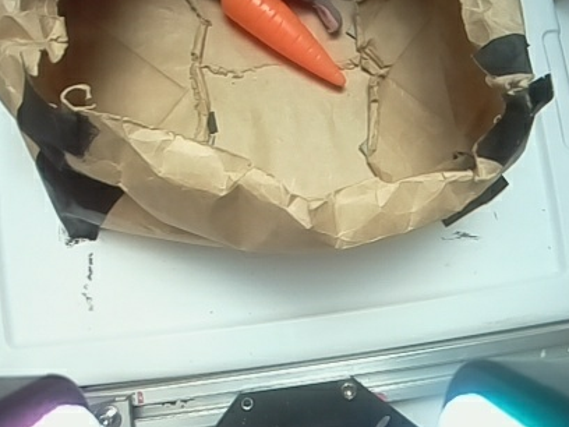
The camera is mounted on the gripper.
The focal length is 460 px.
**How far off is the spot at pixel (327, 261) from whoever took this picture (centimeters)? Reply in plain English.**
The spot at pixel (327, 261) is at a depth of 28.7 cm.

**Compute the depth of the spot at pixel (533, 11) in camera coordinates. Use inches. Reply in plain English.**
The depth of the spot at pixel (533, 11) is 12.4 in.

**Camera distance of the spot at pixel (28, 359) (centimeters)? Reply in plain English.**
The z-distance from the camera to the spot at pixel (28, 359) is 26.8 cm.

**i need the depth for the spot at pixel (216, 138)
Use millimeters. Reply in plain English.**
The distance from the camera to the spot at pixel (216, 138) is 289 mm.

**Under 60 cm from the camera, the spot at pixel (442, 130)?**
yes

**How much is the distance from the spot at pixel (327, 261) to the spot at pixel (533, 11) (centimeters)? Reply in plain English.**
In the real scene, the spot at pixel (327, 261) and the spot at pixel (533, 11) are separated by 22.1 cm, point to point.

